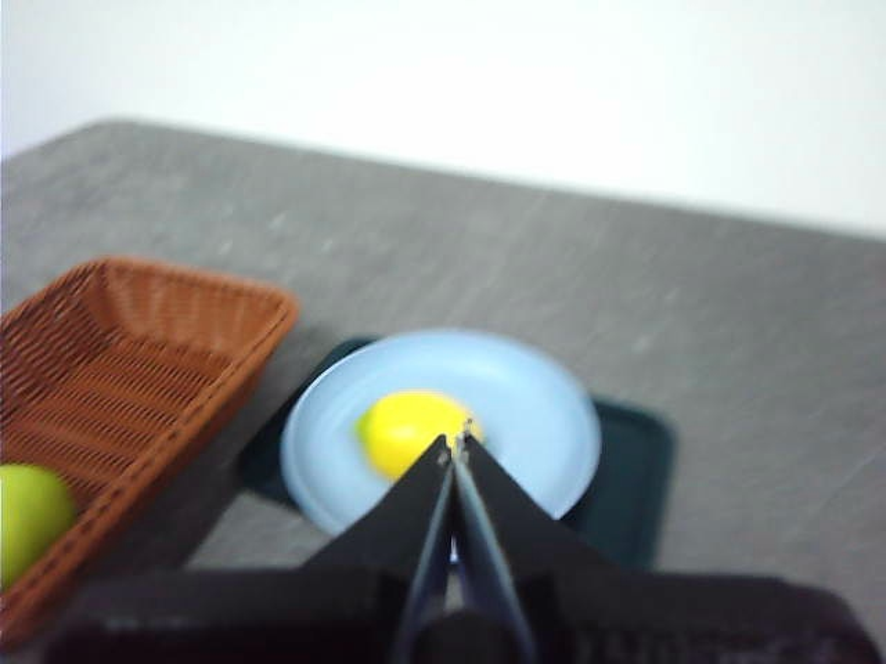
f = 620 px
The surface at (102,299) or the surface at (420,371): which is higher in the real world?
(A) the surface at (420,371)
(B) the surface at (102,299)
B

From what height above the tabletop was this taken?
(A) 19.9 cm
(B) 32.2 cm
B

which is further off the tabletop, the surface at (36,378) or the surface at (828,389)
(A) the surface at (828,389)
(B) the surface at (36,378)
B

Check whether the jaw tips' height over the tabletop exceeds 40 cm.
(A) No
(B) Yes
A

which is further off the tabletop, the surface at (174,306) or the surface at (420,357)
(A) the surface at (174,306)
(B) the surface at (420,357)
A

